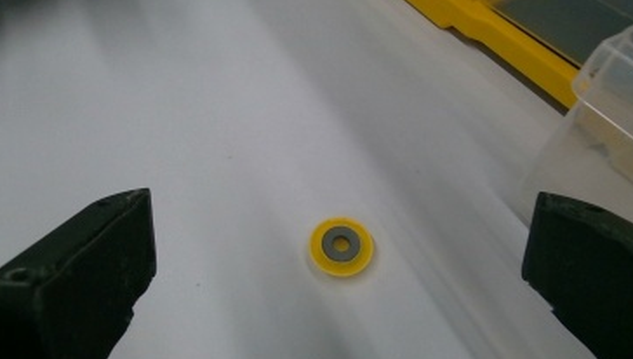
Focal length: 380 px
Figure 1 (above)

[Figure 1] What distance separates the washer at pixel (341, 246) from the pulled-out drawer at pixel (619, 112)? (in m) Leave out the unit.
0.116
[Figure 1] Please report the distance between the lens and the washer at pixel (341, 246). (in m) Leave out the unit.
0.182
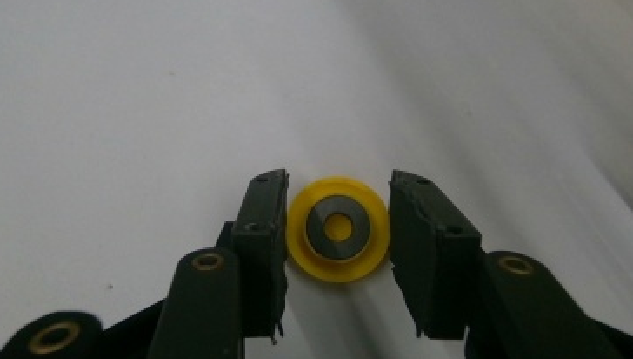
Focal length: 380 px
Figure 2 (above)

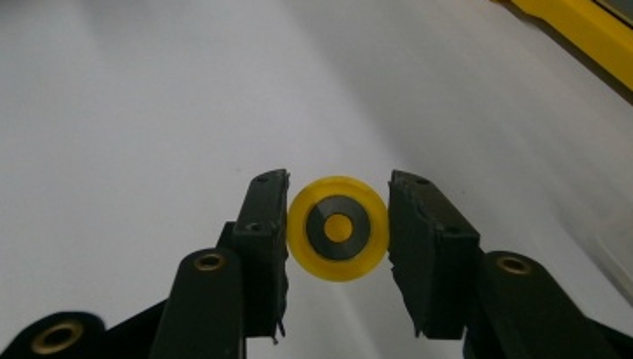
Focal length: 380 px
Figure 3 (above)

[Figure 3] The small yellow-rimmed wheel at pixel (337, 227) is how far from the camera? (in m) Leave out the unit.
0.089
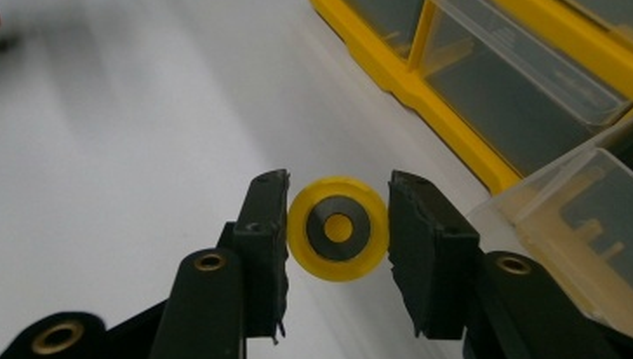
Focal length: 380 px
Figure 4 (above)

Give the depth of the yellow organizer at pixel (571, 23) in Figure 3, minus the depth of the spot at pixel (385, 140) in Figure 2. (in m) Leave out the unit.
0.068
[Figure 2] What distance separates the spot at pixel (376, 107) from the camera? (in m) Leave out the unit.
0.131
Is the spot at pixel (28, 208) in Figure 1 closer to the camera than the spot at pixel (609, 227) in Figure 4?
no
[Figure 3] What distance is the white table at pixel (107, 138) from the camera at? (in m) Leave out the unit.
0.197
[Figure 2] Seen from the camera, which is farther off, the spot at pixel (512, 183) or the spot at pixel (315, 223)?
spot at pixel (512, 183)
